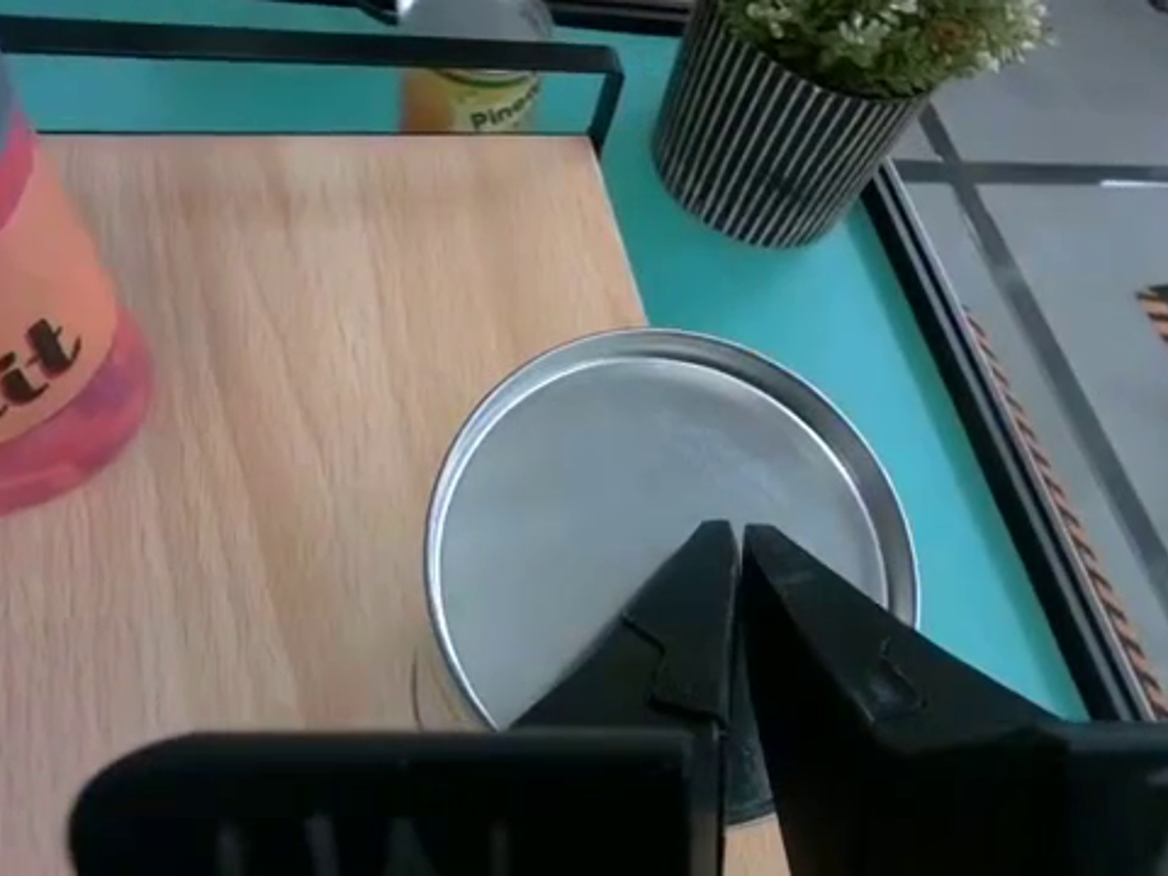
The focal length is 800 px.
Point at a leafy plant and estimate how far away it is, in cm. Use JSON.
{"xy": [872, 47], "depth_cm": 32.5}
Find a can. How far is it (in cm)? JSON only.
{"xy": [25, 349], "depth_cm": 13.5}
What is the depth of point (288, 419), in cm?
19.3
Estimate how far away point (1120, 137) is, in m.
2.120
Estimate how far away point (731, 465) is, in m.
0.136
